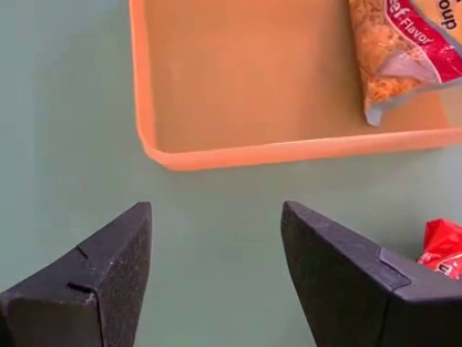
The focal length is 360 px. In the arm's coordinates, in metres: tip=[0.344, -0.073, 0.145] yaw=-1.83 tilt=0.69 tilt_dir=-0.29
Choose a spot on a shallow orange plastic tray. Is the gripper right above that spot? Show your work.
Shallow orange plastic tray: at (249, 88)
Going straight down, the gripper lands at: (202, 258)
Gap right in the image ≈ 0.038 m
Gap up in the image ≈ 0.130 m
Image right, in the arm's axes = (cos(yaw), sin(yaw)) = (cos(-1.83), sin(-1.83)) = (-0.256, -0.967)
Image up, in the arm's axes = (-sin(yaw), cos(yaw)) = (0.967, -0.256)
Move = gap right × image right + gap up × image up = 0.038 × (-0.256, -0.967) + 0.130 × (0.967, -0.256) = (0.116, -0.070) m
Target = tip + move = (0.344, -0.073) + (0.116, -0.070) = (0.460, -0.143) m
Length of the move = √(0.116² + (-0.070)²) = 0.135 m
Lined up (within 0.02 m)? 0.135 ≥ 0.02, so no
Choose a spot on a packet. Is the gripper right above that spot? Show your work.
Packet: at (451, 17)
Going straight down, the gripper lands at: (202, 258)
Gap right in the image ≈ 0.160 m
Gap up in the image ≈ 0.147 m
Image right, in the arm's axes = (cos(yaw), sin(yaw)) = (cos(-1.83), sin(-1.83)) = (-0.256, -0.967)
Image up, in the arm's axes = (-sin(yaw), cos(yaw)) = (0.967, -0.256)
Move = gap right × image right + gap up × image up = 0.160 × (-0.256, -0.967) + 0.147 × (0.967, -0.256) = (0.101, -0.192) m
Target = tip + move = (0.344, -0.073) + (0.101, -0.192) = (0.445, -0.265) m
Length of the move = √(0.101² + (-0.192)²) = 0.217 m
Lined up (within 0.02 m)? 0.217 ≥ 0.02, so no
